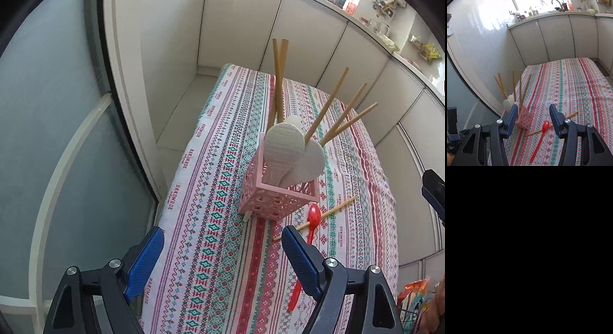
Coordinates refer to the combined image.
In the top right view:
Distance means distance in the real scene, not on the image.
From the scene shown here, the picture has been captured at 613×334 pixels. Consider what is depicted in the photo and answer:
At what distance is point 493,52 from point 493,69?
16.9cm

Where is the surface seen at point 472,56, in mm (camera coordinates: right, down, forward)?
(-422, -195, 431)

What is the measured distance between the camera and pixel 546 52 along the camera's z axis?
103.5 centimetres

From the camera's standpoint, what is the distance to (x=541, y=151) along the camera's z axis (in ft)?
0.66

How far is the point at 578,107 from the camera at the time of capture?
0.918ft

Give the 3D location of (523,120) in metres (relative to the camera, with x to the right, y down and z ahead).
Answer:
(-0.024, 0.135, 0.264)

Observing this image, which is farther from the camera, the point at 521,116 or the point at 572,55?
the point at 572,55

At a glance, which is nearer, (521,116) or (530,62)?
(521,116)

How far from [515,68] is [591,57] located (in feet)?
3.75

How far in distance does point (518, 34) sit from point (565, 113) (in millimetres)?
1071

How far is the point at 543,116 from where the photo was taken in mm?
312

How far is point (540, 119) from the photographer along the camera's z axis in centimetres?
30.7

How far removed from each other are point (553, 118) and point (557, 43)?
105.0 cm

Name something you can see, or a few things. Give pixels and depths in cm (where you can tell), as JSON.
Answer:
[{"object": "curved faucet", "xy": [560, 5]}, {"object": "red-and-green patterned tablecloth", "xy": [580, 89], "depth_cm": 34.4}, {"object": "countertop", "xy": [549, 14]}]

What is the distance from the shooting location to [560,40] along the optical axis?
867 mm

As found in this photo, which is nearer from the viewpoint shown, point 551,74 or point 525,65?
point 551,74

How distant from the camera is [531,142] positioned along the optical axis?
0.24 metres

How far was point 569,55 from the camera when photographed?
971mm
